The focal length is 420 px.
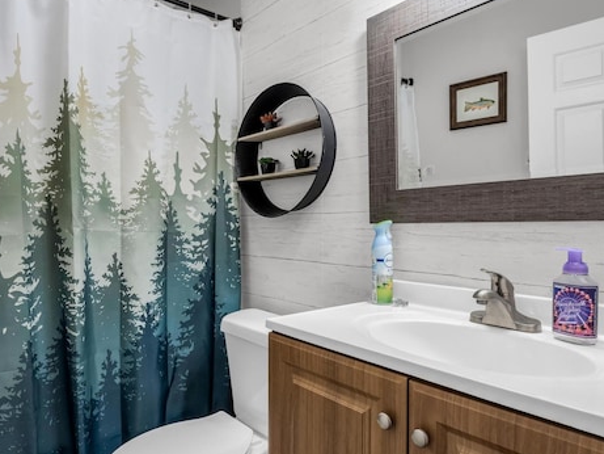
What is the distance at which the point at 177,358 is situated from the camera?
5.61ft

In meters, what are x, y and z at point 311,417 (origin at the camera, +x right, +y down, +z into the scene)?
(0.02, 0.41, 0.89)

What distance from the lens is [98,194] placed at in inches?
58.6

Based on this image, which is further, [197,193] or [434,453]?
[197,193]

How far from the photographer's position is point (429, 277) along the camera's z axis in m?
1.24

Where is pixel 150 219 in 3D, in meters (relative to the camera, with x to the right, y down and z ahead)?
(-0.61, -0.03, 1.64)

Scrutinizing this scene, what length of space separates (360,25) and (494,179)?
0.69m

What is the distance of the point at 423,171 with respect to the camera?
4.10 ft

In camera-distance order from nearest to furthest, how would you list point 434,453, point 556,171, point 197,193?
point 434,453, point 556,171, point 197,193

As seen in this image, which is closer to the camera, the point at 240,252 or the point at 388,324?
the point at 388,324

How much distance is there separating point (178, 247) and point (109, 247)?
288 millimetres

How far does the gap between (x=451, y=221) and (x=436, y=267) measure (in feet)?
0.46

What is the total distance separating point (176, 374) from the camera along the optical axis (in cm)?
171

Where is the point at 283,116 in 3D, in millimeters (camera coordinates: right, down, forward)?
(-81, -460, 1744)

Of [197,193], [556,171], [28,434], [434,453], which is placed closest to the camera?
[434,453]

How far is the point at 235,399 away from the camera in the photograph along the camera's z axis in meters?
1.55

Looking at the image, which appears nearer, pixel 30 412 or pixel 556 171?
pixel 556 171

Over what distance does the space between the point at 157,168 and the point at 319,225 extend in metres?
0.70

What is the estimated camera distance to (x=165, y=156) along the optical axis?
1.69 metres

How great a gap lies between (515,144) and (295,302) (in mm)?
947

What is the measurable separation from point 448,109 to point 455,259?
16.3 inches

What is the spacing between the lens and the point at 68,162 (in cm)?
143

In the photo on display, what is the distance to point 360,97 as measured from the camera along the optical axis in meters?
1.41
